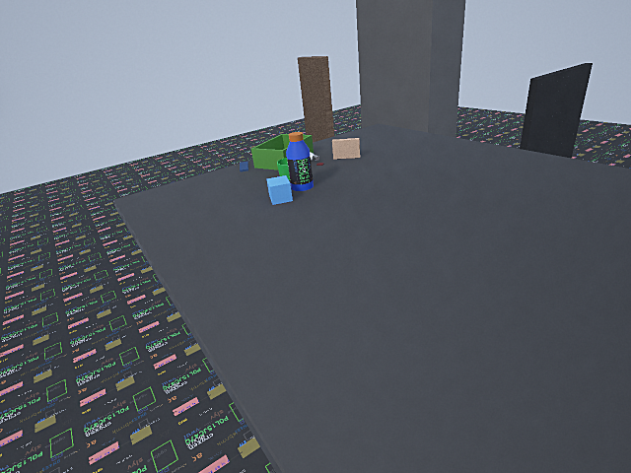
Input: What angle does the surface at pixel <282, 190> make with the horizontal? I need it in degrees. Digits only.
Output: 89
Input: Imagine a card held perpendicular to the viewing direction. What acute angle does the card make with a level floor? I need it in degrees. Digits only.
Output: 61
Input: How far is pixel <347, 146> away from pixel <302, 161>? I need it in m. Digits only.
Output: 0.227
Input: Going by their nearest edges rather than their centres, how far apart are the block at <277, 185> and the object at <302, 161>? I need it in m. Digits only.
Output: 0.015
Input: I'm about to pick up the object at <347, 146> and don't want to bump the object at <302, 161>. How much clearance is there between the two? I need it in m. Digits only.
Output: 0.169
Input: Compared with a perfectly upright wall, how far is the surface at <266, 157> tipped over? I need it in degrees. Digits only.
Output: 0
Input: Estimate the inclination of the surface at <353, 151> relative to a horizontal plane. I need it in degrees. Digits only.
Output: 90
